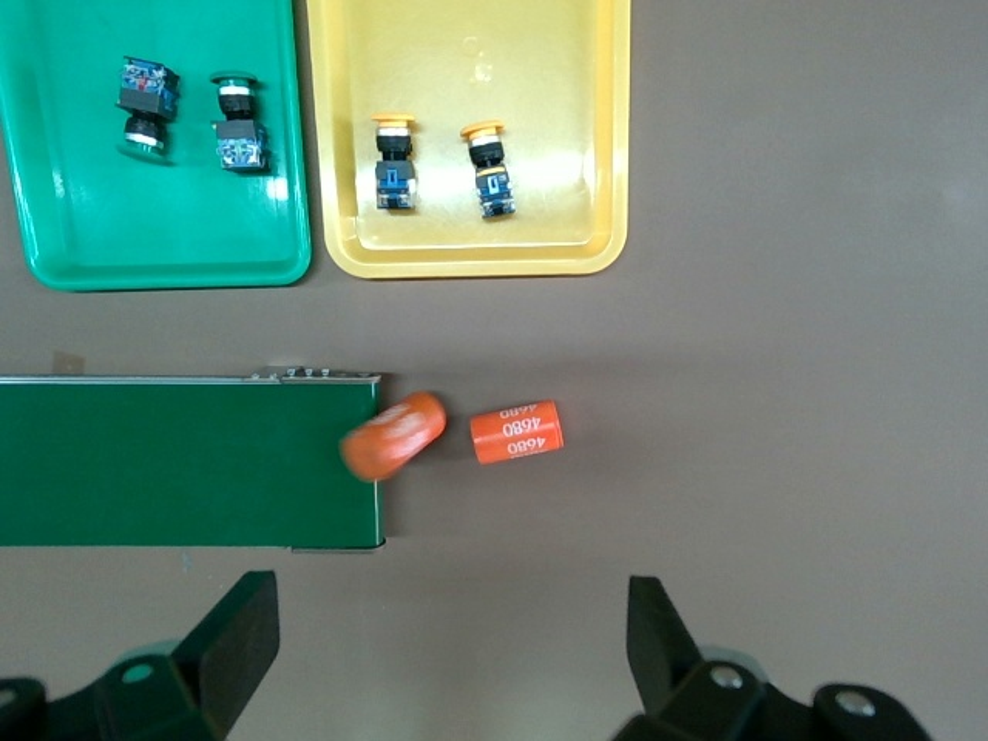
what depth is the orange cylinder seen at (395,436) at
(Unit: cm)
Answer: 50 centimeters.
Does reaching the orange cylinder seen at (395,436) mean moving the hand left or right?
Answer: Left.
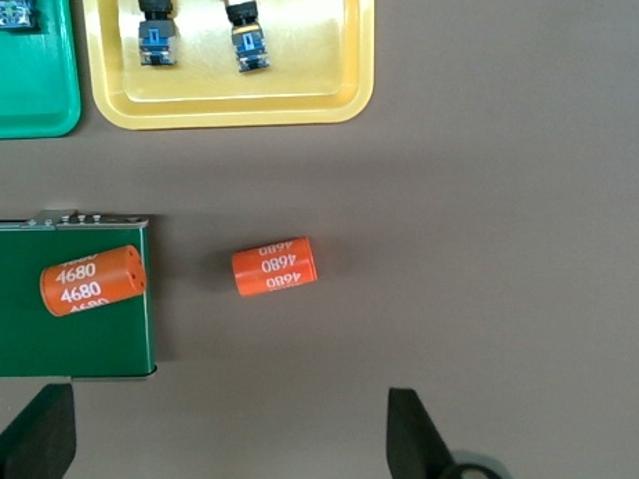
what depth is the orange cylinder seen at (109,276) at
(Unit: cm)
Answer: 48 centimeters.
Does reaching the orange cylinder seen at (109,276) mean moving the hand left or right?
Answer: Left.
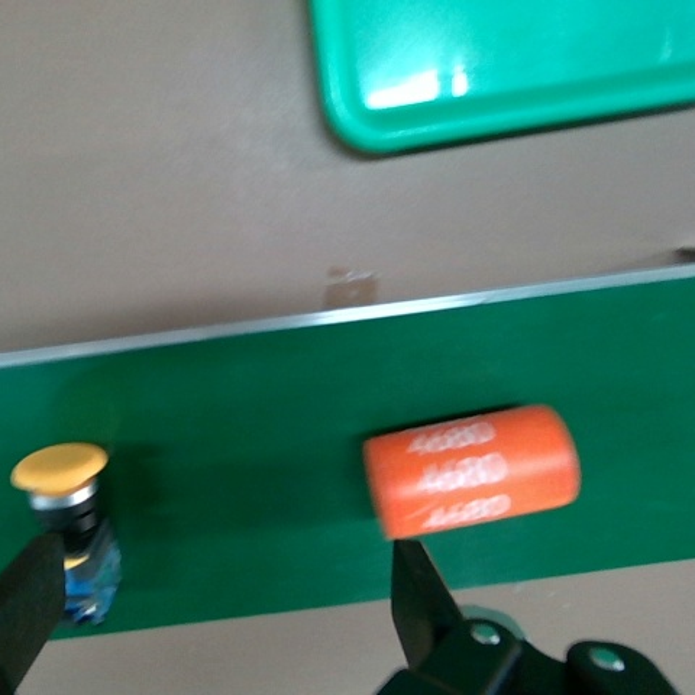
what depth is the orange cylinder seen at (503,464) at
(Unit: cm)
Answer: 23 centimeters.
Does reaching the orange cylinder seen at (503,464) mean moving the hand left or right?
Answer: Right.
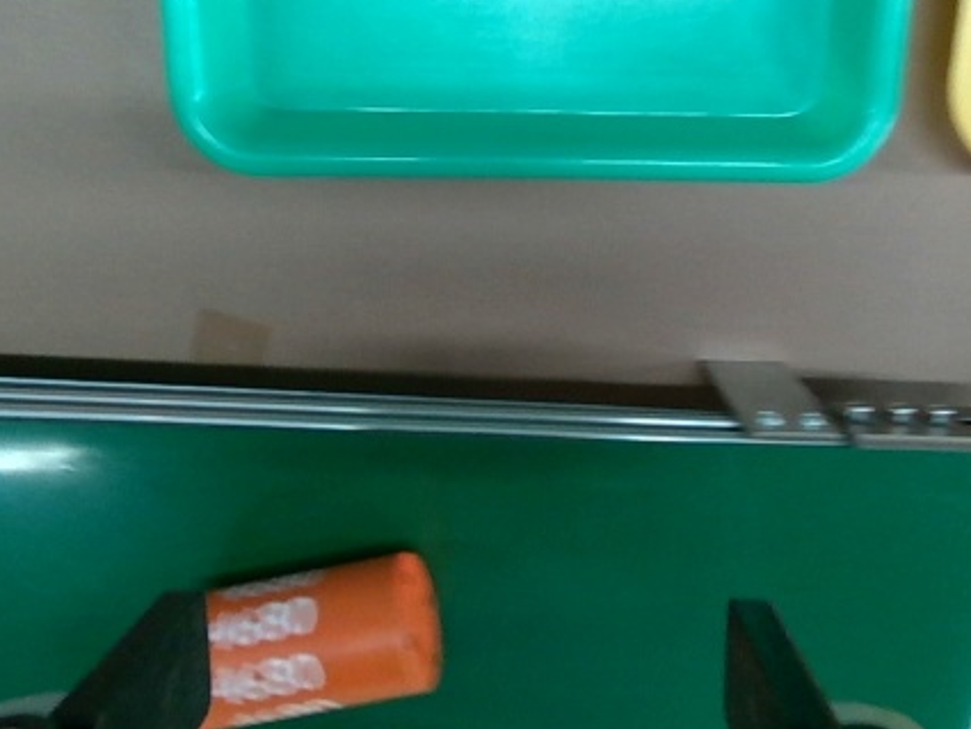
what depth is the orange cylinder seen at (348,636) at
(Unit: cm)
Answer: 28 centimeters.
Does reaching the orange cylinder seen at (348,636) mean moving the hand left or right?
Answer: Left.
